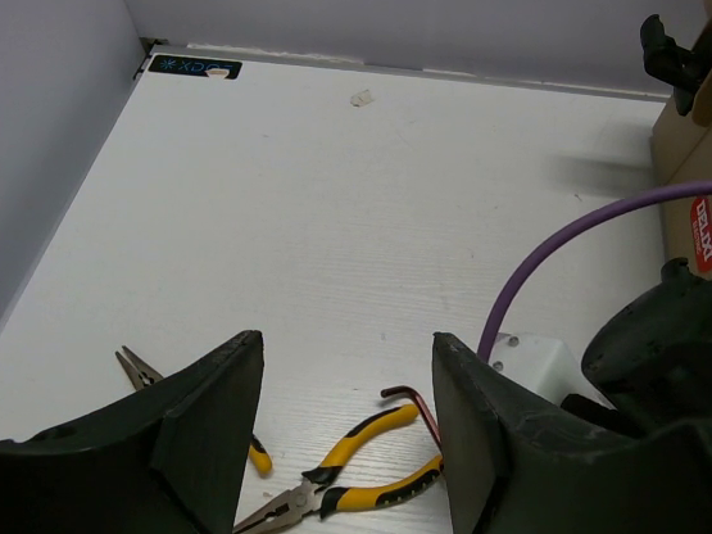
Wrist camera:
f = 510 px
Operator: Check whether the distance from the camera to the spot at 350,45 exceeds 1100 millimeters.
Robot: No
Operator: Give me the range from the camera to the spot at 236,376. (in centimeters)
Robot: That's 12.0 centimeters.
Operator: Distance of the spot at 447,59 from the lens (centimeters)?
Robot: It's 64.5 centimeters away.
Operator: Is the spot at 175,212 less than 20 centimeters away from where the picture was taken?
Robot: No
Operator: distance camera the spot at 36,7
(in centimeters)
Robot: I'd say 49.4 centimeters.
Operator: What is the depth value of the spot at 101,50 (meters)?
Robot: Its depth is about 0.601 meters.
